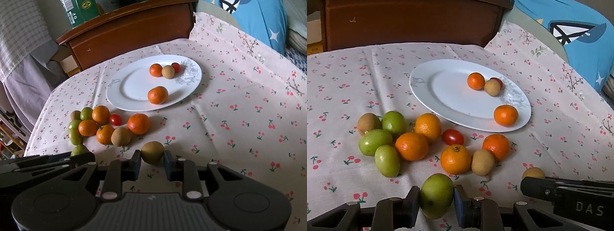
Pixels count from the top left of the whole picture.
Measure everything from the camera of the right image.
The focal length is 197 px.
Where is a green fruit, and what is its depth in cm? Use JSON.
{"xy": [436, 196], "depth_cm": 13.8}
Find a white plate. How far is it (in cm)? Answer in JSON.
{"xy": [438, 92], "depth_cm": 29.5}
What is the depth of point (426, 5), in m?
0.364
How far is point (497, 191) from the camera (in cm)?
19.4
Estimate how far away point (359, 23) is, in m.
0.345
